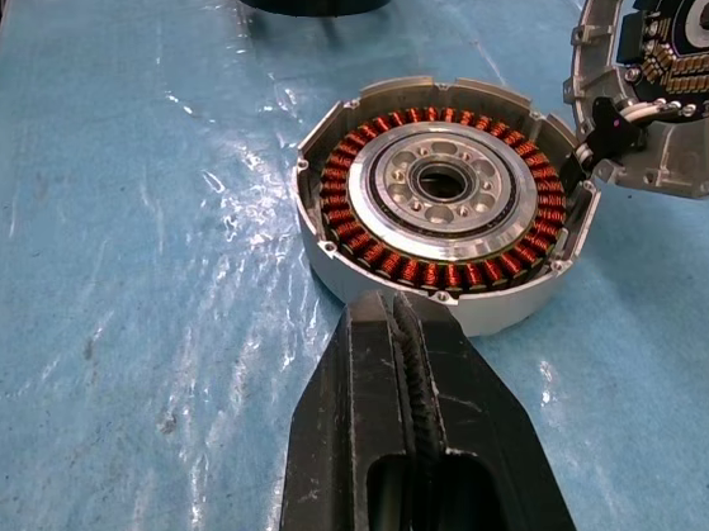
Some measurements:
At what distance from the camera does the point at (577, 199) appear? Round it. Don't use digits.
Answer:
sixteen centimetres
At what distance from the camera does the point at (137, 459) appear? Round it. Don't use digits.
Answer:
fourteen centimetres
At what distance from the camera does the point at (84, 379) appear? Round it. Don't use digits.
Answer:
fifteen centimetres
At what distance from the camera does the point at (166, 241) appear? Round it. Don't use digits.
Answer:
eighteen centimetres
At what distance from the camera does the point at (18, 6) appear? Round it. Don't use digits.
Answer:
twenty-seven centimetres
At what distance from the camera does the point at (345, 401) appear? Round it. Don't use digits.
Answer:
seven centimetres
